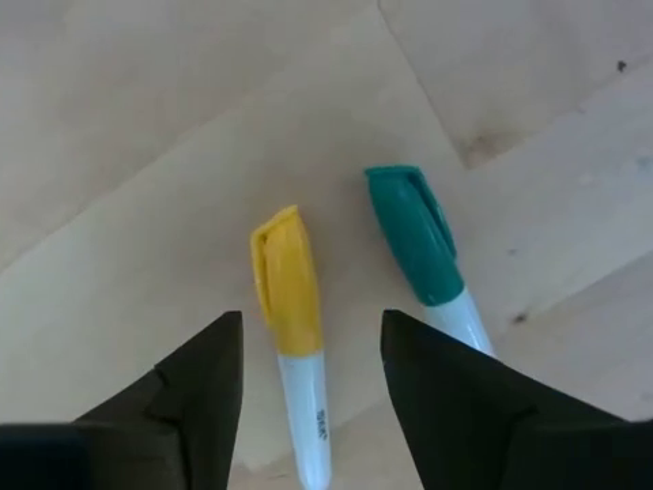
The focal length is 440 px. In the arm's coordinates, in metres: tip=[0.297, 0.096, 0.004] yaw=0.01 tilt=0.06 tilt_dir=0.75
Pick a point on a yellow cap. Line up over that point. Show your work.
Yellow cap: at (291, 339)
Spot straight below the gripper: (304, 312)
Offset right in the image ≈ -0.004 m
Offset up in the image ≈ -0.008 m
Image right, in the arm's axes = (cos(yaw), sin(yaw)) = (cos(0.01), sin(0.01)) = (1.000, 0.010)
Image up, in the arm's axes = (-sin(yaw), cos(yaw)) = (-0.010, 1.000)
Move = offset right × image right + offset up × image up = -0.004 × (1.000, 0.010) + (-0.008) × (-0.010, 1.000) = (-0.004, -0.008) m
New position = tip + move = (0.297, 0.096) + (-0.004, -0.008) = (0.293, 0.088) m
Distance to move = √((-0.004)² + (-0.008)²) = 0.009 m
Already lined up (within 0.02 m)? 0.009 < 0.02, so yes
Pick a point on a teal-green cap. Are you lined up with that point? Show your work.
Teal-green cap: at (425, 259)
Spot straight below the gripper: (304, 312)
Offset right in the image ≈ 0.030 m
Offset up in the image ≈ 0.016 m
Image right, in the arm's axes = (cos(yaw), sin(yaw)) = (cos(0.01), sin(0.01)) = (1.000, 0.010)
Image up, in the arm's axes = (-sin(yaw), cos(yaw)) = (-0.010, 1.000)
Move = offset right × image right + offset up × image up = 0.030 × (1.000, 0.010) + 0.016 × (-0.010, 1.000) = (0.030, 0.016) m
New position = tip + move = (0.297, 0.096) + (0.030, 0.016) = (0.327, 0.112) m
Distance to move = √(0.030² + 0.016²) = 0.034 m
Lined up (within 0.02 m)? 0.034 ≥ 0.02, so no
